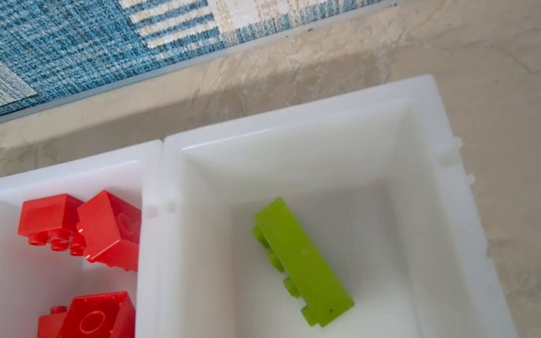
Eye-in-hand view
Q: distance camera pixel (84, 130)
I need it in cm. A rough figure will do.
A: 28 cm, roughly.
Q: Give me the range from the camera to pixel (359, 305). I need it in cm. A rough figure will do.
A: Depth: 18 cm.
Q: what is distance between pixel (461, 235) and pixel (84, 130)
I need it in cm. A rough figure will do.
A: About 29 cm.
Q: Pixel (359, 305) is how far from pixel (444, 5)? I need it in cm. A rough figure will do.
A: Around 20 cm, point to point.
